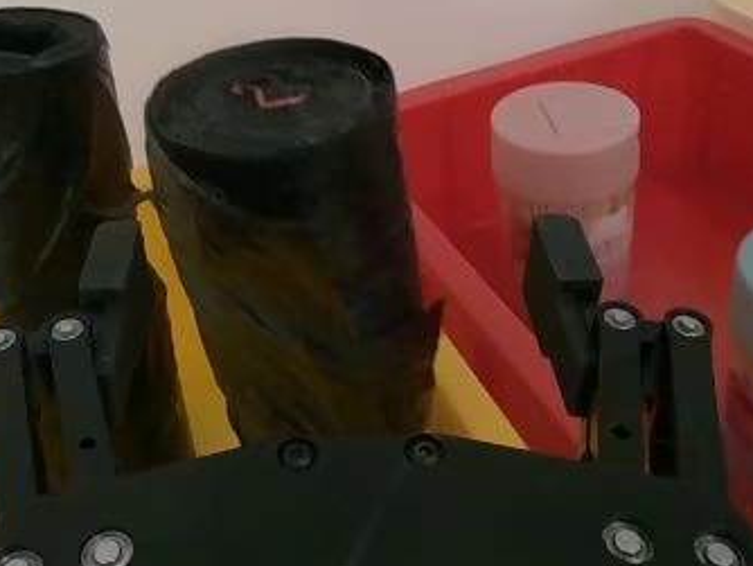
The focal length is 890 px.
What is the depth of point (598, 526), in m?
0.110
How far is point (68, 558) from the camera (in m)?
0.108
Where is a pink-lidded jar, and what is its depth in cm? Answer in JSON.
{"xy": [567, 136], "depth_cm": 31.9}
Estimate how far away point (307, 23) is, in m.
0.430
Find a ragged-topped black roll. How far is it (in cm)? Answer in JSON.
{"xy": [276, 163], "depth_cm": 15.7}
